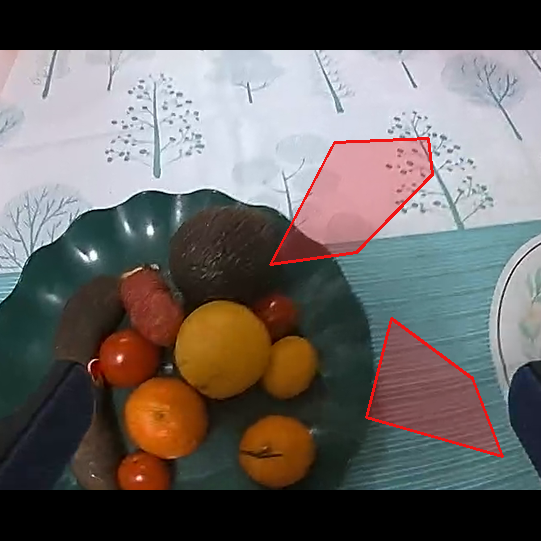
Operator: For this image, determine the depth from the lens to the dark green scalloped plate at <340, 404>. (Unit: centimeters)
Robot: 27.9 cm
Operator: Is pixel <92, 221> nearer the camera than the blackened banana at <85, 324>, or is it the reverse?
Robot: the blackened banana at <85, 324>
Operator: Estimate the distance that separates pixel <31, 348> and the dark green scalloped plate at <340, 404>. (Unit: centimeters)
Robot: 19.6 cm
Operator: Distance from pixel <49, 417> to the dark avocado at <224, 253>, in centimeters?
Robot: 19.6 cm
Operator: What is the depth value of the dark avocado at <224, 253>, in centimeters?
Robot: 28.3 cm
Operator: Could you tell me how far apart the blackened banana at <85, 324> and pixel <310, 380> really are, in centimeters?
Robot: 13.7 cm
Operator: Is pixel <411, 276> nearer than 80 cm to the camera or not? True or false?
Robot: true
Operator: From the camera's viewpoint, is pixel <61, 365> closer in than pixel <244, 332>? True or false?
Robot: true
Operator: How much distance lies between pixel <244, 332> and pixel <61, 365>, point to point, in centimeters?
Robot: 16.2 cm
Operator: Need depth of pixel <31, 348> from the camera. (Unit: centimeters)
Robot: 29.3 cm
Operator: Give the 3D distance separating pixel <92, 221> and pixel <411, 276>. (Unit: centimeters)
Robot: 22.5 cm
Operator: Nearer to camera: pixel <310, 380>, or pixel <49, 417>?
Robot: pixel <49, 417>
